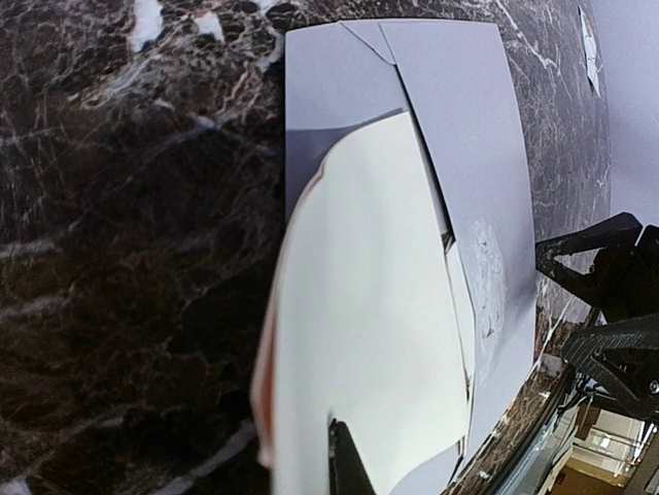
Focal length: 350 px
Measured from the camera, the spot at pixel (379,202) is 9.4 cm away.
The distance from the spot at pixel (326,12) to the spot at pixel (224,271) is 6.9 cm.
The vector from the spot at pixel (187,482) to the spot at pixel (218,454) has a length of 1.1 cm.
